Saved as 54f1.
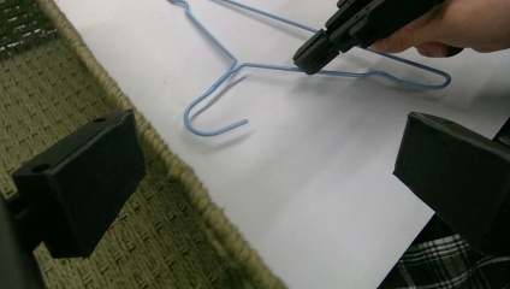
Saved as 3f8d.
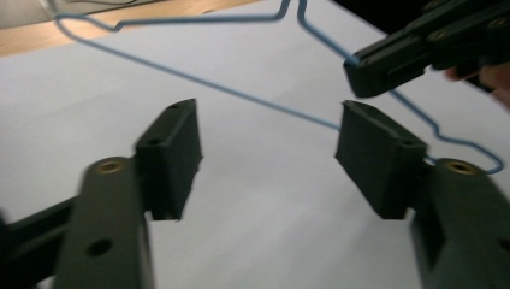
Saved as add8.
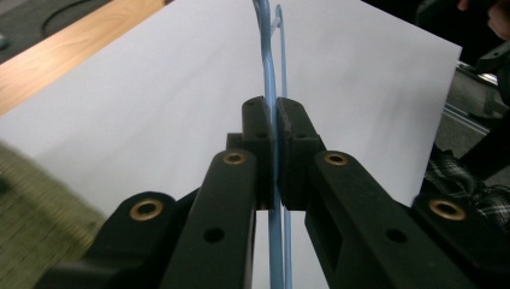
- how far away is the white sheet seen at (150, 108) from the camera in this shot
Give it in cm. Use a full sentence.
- In camera coordinates, the white sheet seen at (150, 108) has a depth of 35.5 centimeters.
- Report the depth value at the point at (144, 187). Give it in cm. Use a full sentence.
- The camera sees the point at (144, 187) at a depth of 30.4 centimeters.
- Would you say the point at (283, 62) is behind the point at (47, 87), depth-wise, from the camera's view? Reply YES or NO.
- YES
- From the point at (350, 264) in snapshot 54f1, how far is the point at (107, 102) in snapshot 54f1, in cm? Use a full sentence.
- Measured point to point, the point at (350, 264) in snapshot 54f1 and the point at (107, 102) in snapshot 54f1 are 26.2 centimeters apart.
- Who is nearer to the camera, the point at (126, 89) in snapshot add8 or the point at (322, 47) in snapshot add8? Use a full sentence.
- In the depth comparison of the point at (126, 89) in snapshot add8 and the point at (322, 47) in snapshot add8, the closer one is the point at (126, 89) in snapshot add8.
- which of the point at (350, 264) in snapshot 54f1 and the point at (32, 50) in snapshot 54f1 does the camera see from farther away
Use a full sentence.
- As for the point at (350, 264) in snapshot 54f1 and the point at (32, 50) in snapshot 54f1, the farther away is the point at (32, 50) in snapshot 54f1.
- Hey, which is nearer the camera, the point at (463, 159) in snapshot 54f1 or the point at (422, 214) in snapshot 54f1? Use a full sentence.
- From the camera's viewpoint, the closer of the point at (463, 159) in snapshot 54f1 and the point at (422, 214) in snapshot 54f1 is the point at (463, 159) in snapshot 54f1.
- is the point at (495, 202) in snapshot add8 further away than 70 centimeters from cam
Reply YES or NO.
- NO
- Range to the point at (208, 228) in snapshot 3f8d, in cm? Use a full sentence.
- The distance between the lens and the point at (208, 228) in snapshot 3f8d is 22.1 centimeters.
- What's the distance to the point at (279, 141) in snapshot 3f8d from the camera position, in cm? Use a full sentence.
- The image puts the point at (279, 141) in snapshot 3f8d at a depth of 29.3 centimeters.
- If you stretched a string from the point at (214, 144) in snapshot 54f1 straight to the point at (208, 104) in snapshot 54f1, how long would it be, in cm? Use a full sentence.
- Measured in 3D, the distance from the point at (214, 144) in snapshot 54f1 to the point at (208, 104) in snapshot 54f1 is 5.0 centimeters.
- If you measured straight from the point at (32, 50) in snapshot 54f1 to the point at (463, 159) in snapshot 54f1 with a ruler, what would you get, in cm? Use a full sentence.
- The straight-line distance between the point at (32, 50) in snapshot 54f1 and the point at (463, 159) in snapshot 54f1 is 40.5 centimeters.
